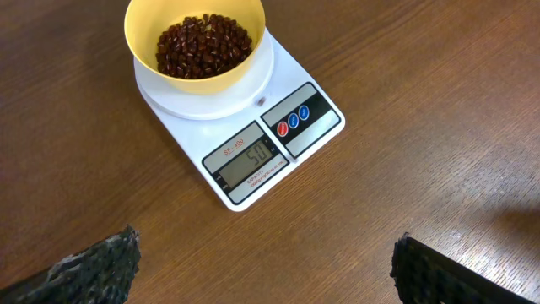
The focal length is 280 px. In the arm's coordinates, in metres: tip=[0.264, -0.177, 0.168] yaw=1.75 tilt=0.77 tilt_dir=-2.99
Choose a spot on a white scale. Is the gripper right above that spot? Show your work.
White scale: pixel (246, 138)
Where the gripper would land: (264, 245)
Gap right in the image: about -0.019 m
Gap up in the image: about 0.100 m
Image right, in the arm's axes = (cos(yaw), sin(yaw)) = (cos(1.75), sin(1.75)) = (-0.178, 0.984)
Image up, in the arm's axes = (-sin(yaw), cos(yaw)) = (-0.984, -0.178)
Move = gap right * image right + gap up * image up = -0.019 * (-0.178, 0.984) + 0.100 * (-0.984, -0.178) = (-0.095, -0.036) m
Goal = tip + move = (0.264, -0.177) + (-0.095, -0.036) = (0.169, -0.213) m
Distance to move = sqrt((-0.095)^2 + (-0.036)^2) = 0.102 m
Lined up (within 0.02 m)? 0.102 >= 0.02, so no
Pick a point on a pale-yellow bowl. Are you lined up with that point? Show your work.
Pale-yellow bowl: pixel (153, 15)
Where the gripper would land: (264, 245)
Gap right in the image: about -0.107 m
Gap up in the image: about 0.203 m
Image right, in the arm's axes = (cos(yaw), sin(yaw)) = (cos(1.75), sin(1.75)) = (-0.178, 0.984)
Image up, in the arm's axes = (-sin(yaw), cos(yaw)) = (-0.984, -0.178)
Move = gap right * image right + gap up * image up = -0.107 * (-0.178, 0.984) + 0.203 * (-0.984, -0.178) = (-0.181, -0.141) m
Goal = tip + move = (0.264, -0.177) + (-0.181, -0.141) = (0.083, -0.318) m
Distance to move = sqrt((-0.181)^2 + (-0.141)^2) = 0.229 m
Lined up (within 0.02 m)? 0.229 >= 0.02, so no
